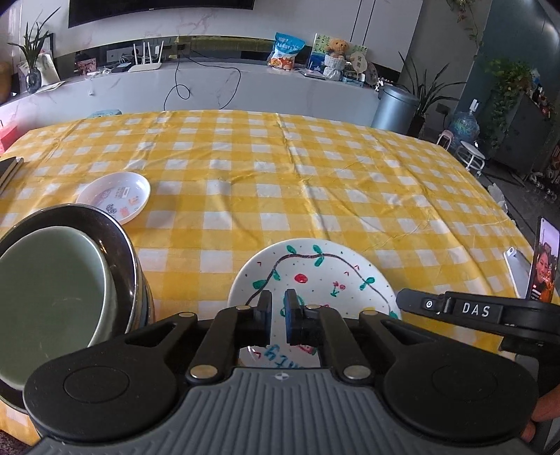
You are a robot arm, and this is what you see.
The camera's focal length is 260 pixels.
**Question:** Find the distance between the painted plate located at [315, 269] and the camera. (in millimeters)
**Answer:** 229

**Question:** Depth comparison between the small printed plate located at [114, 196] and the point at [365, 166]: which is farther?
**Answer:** point at [365, 166]

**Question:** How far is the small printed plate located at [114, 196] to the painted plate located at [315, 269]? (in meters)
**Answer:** 0.246

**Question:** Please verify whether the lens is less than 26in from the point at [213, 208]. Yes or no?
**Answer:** yes

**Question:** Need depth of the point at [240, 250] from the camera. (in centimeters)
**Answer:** 25.2

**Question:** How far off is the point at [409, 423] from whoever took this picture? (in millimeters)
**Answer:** 39

